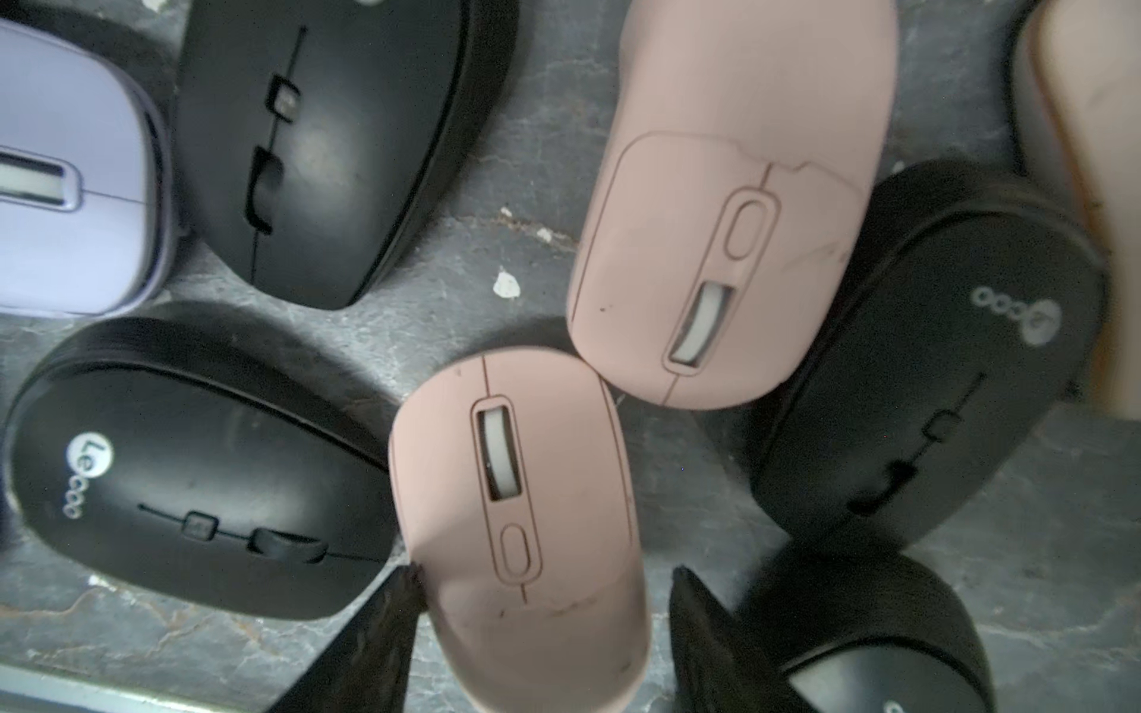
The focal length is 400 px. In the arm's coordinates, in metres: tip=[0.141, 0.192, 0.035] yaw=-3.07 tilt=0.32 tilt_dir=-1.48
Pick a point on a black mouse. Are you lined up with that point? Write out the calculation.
Black mouse: at (334, 102)
Spot straight below the gripper: (553, 515)
Error right in the picture ~ -0.044 m
Error up in the picture ~ 0.099 m
Picture right, in the arm's axes = (cos(yaw), sin(yaw)) = (cos(-3.07), sin(-3.07)) = (-0.997, -0.072)
Picture up, in the arm's axes = (-sin(yaw), cos(yaw)) = (0.072, -0.997)
Move = error right * picture right + error up * picture up = -0.044 * (-0.997, -0.072) + 0.099 * (0.072, -0.997) = (0.051, -0.096) m
New position = tip + move = (0.141, 0.192) + (0.051, -0.096) = (0.192, 0.096) m
Length of the move = sqrt(0.051**2 + (-0.096)**2) = 0.109 m
Lined up (within 0.02 m)? 0.109 >= 0.02, so no
